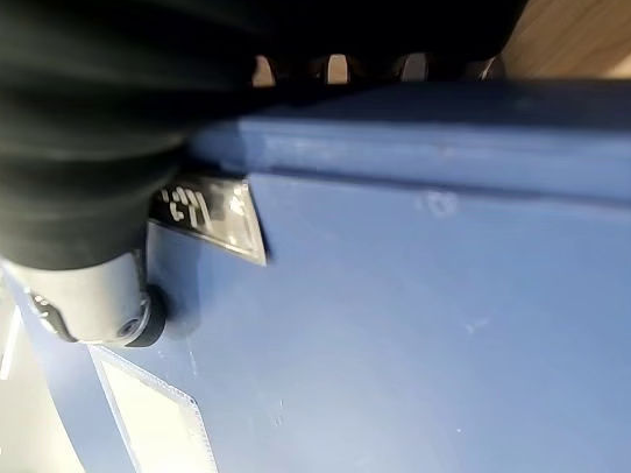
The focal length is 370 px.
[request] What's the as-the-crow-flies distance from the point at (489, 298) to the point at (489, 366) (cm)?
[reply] 1.5 cm
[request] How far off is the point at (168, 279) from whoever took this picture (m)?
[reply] 0.129 m
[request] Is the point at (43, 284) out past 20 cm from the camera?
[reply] No
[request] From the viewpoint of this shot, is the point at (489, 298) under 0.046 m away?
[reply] No
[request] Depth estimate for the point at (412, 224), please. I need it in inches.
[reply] 2.9 in
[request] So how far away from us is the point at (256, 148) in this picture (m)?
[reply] 0.084 m
